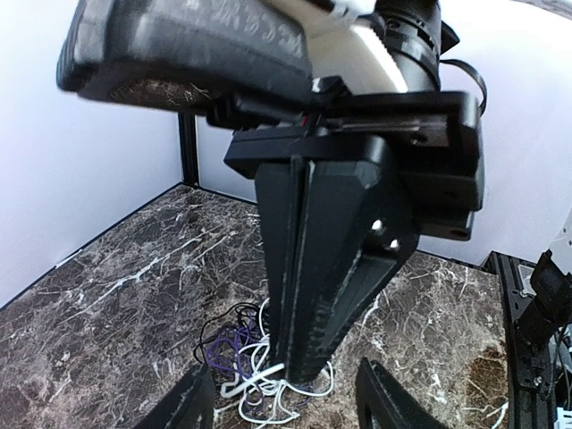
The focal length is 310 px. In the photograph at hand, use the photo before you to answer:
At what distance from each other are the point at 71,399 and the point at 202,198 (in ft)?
1.55

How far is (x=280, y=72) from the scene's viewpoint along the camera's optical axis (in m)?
0.05

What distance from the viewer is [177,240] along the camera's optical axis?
0.52 metres

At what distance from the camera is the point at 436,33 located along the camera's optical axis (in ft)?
0.39

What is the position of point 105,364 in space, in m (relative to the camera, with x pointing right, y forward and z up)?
(-0.210, 0.302, -0.180)

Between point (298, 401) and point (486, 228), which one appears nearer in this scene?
point (298, 401)

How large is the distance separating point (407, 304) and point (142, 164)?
0.58 metres

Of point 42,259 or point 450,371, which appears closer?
point 450,371

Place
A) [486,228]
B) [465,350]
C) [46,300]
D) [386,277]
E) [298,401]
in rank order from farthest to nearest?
[486,228]
[46,300]
[465,350]
[298,401]
[386,277]

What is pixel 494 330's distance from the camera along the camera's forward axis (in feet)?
1.17

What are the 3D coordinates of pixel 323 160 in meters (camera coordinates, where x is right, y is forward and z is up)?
(0.014, 0.094, 0.017)

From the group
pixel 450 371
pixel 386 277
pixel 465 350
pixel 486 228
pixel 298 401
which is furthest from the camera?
pixel 486 228

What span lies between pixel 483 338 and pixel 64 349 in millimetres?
574

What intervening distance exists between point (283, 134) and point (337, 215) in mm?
39

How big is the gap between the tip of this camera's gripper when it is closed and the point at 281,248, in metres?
0.04

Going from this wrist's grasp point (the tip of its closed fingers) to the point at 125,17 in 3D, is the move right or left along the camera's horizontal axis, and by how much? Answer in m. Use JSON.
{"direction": "left", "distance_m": 0.024}

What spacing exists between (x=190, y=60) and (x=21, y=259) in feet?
1.82

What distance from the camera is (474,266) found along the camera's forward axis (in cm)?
53.5

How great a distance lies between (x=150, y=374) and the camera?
30.2 centimetres

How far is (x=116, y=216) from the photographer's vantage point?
0.58 metres

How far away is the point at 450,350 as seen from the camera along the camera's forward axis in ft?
1.10

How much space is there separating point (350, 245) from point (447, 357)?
35.5 centimetres

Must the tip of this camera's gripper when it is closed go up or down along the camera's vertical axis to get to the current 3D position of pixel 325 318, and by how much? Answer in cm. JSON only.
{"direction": "up", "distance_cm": 1.9}

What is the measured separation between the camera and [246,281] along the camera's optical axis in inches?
17.50

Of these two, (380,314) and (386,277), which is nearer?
(386,277)

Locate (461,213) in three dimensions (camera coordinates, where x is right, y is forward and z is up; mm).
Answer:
(71, 104, 1)

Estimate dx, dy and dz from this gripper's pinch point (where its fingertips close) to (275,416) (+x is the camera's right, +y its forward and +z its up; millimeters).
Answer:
(-5, 180, -155)
